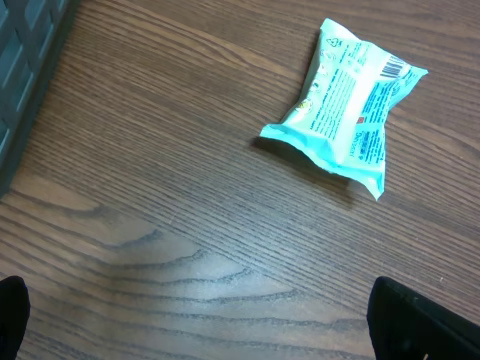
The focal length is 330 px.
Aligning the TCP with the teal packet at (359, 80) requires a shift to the right.
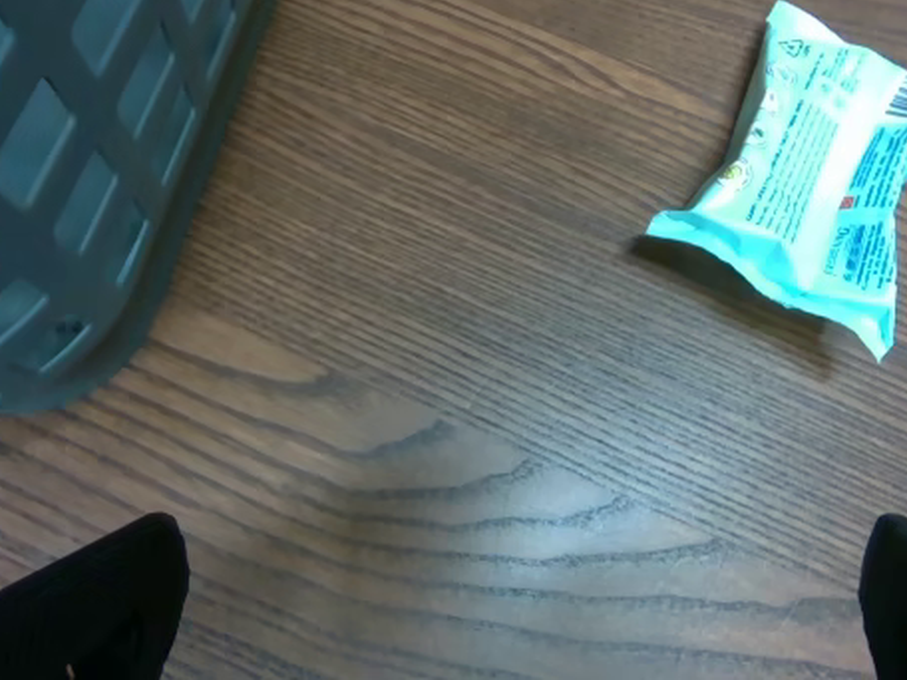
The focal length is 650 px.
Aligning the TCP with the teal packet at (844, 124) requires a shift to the right.
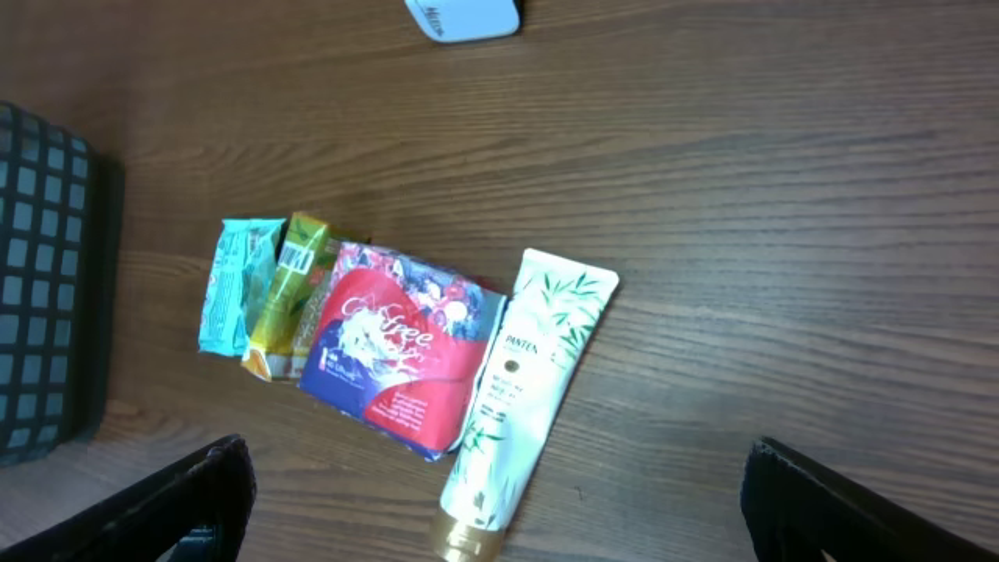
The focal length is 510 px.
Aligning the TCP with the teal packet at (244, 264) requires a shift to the left.
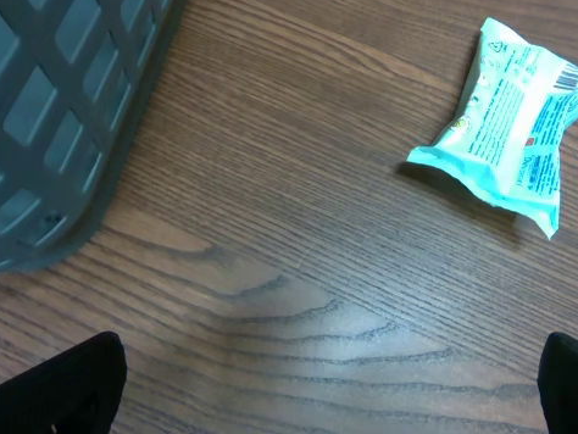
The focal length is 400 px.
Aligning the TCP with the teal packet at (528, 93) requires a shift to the right.
